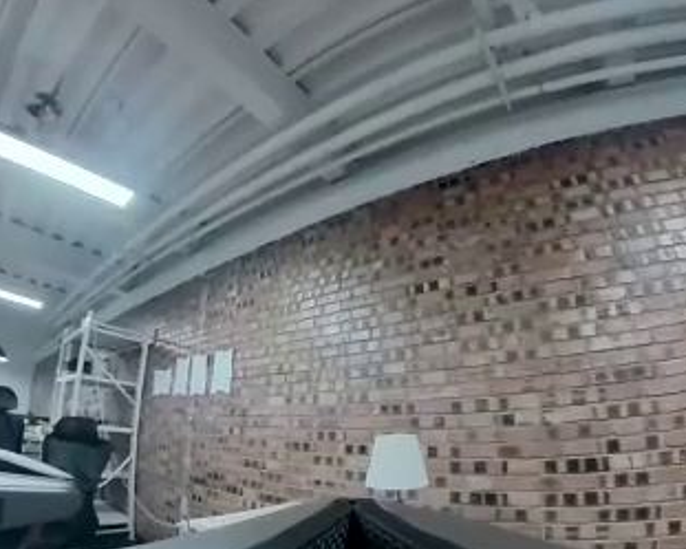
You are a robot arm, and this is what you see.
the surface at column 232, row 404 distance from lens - 197.0 cm.
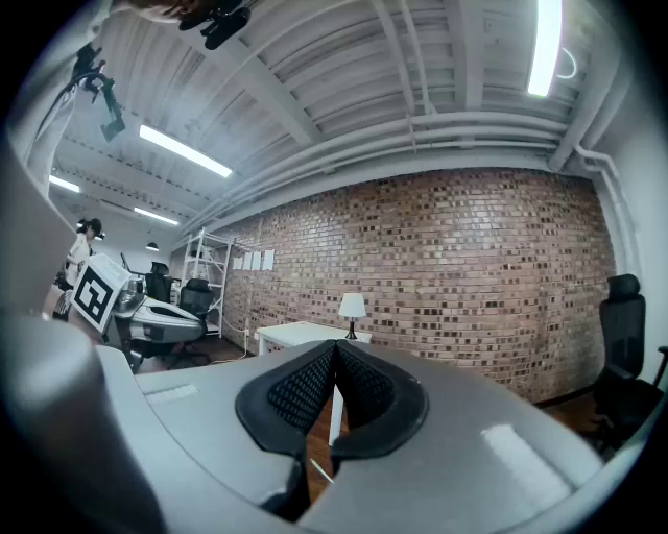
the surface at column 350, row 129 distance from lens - 158.9 cm.
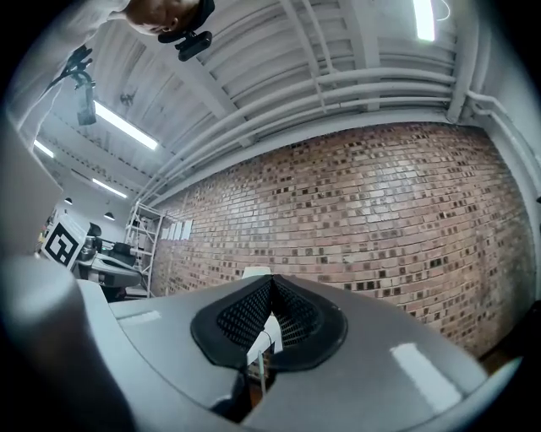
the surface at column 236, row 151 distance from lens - 181.4 cm.
